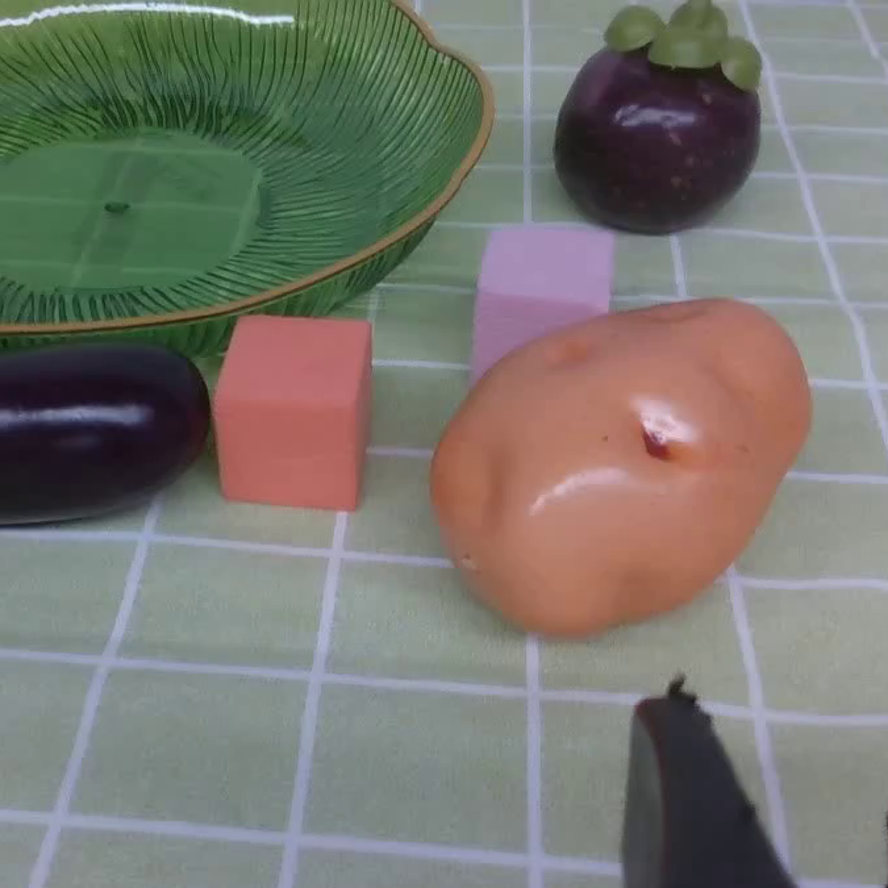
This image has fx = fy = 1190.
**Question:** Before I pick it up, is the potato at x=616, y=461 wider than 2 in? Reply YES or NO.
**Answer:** YES

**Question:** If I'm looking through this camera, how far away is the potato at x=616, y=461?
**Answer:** 9.0 in.

